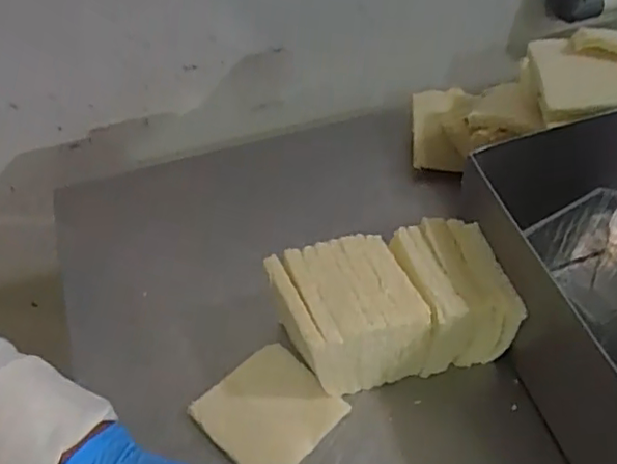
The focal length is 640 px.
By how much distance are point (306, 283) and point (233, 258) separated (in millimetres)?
182

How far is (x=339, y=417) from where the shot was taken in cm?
51.6

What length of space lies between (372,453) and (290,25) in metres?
0.49

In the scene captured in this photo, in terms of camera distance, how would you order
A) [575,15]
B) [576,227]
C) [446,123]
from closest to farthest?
[576,227], [446,123], [575,15]

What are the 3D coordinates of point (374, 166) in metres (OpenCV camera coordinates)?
(0.079, -0.077, 0.748)

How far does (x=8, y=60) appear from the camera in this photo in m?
0.69

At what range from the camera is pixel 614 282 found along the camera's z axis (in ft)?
1.89

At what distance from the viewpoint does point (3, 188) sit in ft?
2.74

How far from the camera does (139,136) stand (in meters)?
0.86

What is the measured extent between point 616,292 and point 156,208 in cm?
48.0

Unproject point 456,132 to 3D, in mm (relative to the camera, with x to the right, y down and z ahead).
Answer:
(152, -102, 642)

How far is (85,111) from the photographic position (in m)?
0.80

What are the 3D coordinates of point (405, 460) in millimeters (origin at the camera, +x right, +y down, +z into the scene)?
(79, 183, 506)

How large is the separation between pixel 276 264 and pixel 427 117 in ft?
0.91

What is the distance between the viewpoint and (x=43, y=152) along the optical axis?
0.82m

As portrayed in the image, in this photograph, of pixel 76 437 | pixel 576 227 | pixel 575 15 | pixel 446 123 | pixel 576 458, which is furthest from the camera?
pixel 575 15

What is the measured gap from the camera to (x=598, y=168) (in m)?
0.62

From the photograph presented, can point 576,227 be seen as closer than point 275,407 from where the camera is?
No

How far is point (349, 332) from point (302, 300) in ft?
0.15

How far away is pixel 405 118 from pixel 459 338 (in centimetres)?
28.7

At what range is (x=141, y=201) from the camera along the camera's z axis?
713mm

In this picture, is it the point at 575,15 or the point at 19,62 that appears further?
the point at 575,15

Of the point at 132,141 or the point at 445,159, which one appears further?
the point at 132,141
